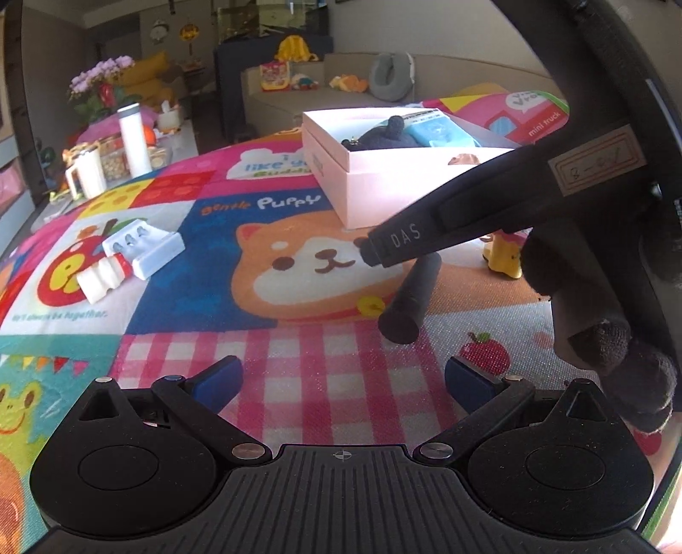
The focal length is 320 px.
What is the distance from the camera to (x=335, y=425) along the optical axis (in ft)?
0.431

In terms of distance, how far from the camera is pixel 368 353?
0.164 m

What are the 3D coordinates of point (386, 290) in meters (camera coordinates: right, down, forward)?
(0.029, 0.006, 0.203)

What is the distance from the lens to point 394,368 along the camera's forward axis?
0.156 meters

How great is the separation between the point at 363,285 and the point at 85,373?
19.2 cm

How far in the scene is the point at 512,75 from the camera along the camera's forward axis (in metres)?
0.862

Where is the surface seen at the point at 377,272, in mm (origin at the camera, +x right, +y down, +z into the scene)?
(25, -6, 217)

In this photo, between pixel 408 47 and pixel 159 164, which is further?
pixel 408 47

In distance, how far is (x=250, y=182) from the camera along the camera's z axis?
348mm

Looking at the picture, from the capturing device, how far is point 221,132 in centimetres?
251.6

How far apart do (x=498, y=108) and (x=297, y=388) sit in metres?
0.473

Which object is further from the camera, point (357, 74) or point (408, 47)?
point (357, 74)

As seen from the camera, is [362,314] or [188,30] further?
[188,30]

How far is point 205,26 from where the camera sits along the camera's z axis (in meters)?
3.774

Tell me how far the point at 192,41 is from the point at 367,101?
4915 millimetres

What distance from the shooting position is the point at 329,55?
196.9cm

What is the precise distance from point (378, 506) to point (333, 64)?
2502 mm

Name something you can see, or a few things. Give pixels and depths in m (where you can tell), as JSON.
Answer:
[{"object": "small yellow figurine", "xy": [505, 256], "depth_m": 0.203}, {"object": "black cylinder", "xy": [411, 298], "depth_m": 0.162}, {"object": "white box", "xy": [375, 188], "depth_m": 0.242}, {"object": "white battery charger", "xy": [143, 249]}]
